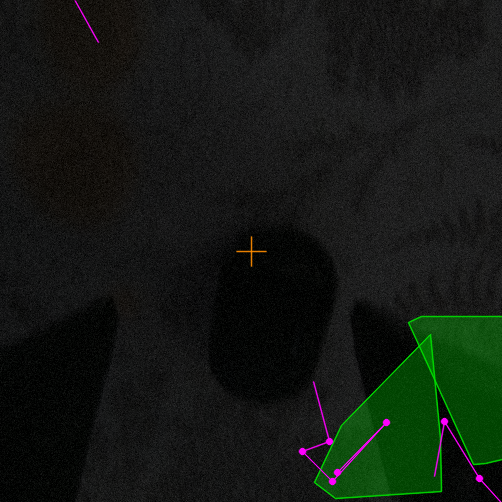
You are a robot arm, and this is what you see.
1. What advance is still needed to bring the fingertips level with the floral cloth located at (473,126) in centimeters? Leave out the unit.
4.0
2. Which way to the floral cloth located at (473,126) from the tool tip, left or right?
right
